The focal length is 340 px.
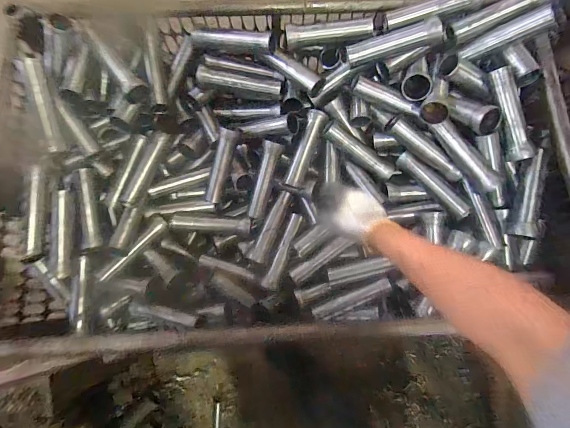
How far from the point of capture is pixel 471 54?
674mm

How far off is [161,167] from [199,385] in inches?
28.64

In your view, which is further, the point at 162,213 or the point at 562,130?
the point at 162,213

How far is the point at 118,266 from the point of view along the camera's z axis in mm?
757

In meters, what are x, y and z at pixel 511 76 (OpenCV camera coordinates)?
(0.447, -0.273, 0.662)

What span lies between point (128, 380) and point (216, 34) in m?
0.961

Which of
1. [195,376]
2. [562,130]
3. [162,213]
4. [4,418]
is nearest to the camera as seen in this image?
[4,418]

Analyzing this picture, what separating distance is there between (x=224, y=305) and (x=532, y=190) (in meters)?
0.708

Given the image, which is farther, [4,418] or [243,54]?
[243,54]

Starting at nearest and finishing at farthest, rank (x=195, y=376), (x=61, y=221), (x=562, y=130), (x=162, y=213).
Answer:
(x=562, y=130), (x=61, y=221), (x=162, y=213), (x=195, y=376)

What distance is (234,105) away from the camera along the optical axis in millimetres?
878

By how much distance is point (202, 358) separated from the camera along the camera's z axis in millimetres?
1150

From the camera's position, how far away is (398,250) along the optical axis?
450 mm

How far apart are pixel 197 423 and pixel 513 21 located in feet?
4.356

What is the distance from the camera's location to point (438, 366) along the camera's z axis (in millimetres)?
1133

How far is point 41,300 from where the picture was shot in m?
0.775

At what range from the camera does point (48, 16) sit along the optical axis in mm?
669

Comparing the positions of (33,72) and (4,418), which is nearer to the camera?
(4,418)

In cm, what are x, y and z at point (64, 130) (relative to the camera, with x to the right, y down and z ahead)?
(-46.9, -17.9, 70.4)

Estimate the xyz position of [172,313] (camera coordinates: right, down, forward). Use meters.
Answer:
(-0.260, 0.226, 0.778)

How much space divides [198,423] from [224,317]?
529 millimetres

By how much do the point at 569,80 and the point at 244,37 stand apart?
1320mm

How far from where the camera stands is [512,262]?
750 millimetres
